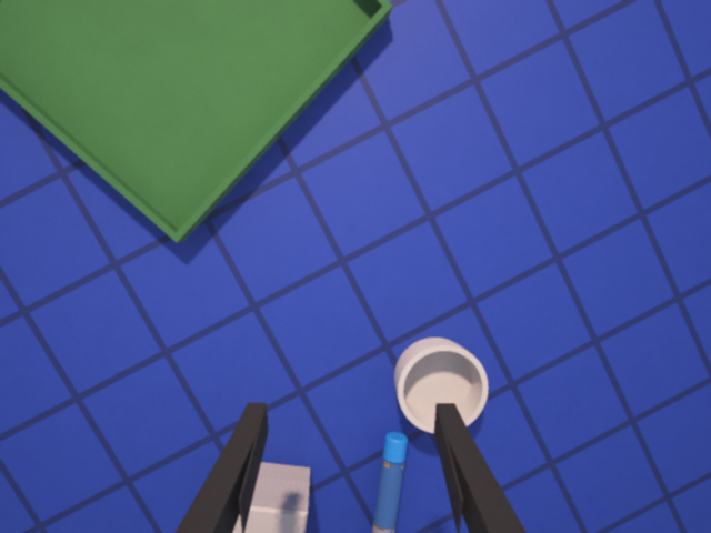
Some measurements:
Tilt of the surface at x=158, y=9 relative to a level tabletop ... 0 deg
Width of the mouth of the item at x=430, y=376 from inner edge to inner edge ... 4.0 centimeters
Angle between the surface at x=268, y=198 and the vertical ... 90 deg
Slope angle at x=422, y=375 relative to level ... 0 deg
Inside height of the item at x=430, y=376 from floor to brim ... 1.6 centimeters
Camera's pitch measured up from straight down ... 7 deg
